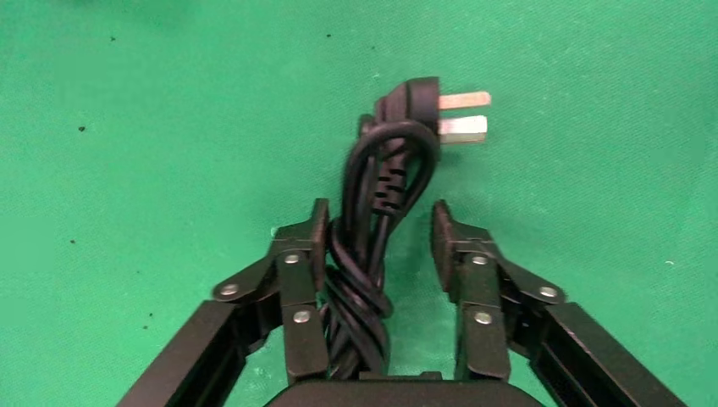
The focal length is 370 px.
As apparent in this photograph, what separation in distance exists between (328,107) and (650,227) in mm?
161

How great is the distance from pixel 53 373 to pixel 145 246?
8.5 centimetres

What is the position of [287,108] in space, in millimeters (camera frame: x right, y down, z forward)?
(-34, -47, 174)

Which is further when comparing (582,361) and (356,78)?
(356,78)

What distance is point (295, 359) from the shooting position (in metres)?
0.084

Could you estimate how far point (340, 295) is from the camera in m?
0.146

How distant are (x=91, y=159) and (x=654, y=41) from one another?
0.269 metres

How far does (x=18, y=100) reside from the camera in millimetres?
178

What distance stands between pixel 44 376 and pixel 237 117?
0.168 metres

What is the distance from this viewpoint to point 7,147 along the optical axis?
0.180m

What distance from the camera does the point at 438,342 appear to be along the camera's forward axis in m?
0.184

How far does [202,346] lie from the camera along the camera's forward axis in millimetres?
87

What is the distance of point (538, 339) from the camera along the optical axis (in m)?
0.107

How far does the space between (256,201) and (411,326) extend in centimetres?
9.8

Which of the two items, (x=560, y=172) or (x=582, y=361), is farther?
(x=560, y=172)

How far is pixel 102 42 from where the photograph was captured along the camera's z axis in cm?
17.5

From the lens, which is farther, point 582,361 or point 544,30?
point 544,30

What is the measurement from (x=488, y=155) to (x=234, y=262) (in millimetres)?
133

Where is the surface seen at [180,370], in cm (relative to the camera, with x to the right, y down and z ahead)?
(-4.0, 3.6, 8.1)

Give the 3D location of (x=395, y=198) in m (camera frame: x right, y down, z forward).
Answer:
(0.014, -0.004, 0.147)

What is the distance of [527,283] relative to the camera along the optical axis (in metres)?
0.114
